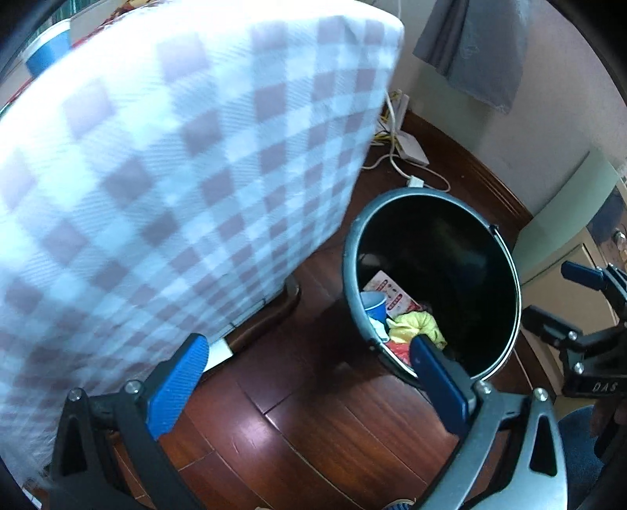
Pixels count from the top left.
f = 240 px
From where the camera is, is the bin at (352, 251) the more distant one compared to the checked cloth at (176, 176)? Reply YES or NO. YES
distance from camera to pixel (415, 217)? Answer in a sentence. The depth is 28.6 cm.
How far from the camera would you say pixel (226, 159) is? Tell me briefly. Roughly 8.1 cm from the viewpoint.
depth of pixel (382, 443)
Tell me briefly. Estimated at 33.0 cm.
How much distance separates the camera from pixel (374, 293)? Tell me briefly. 38.4 cm from the camera.
Determine whether pixel (286, 313) or pixel (281, 124) is closer to the camera. Tell me briefly. Looks like pixel (281, 124).
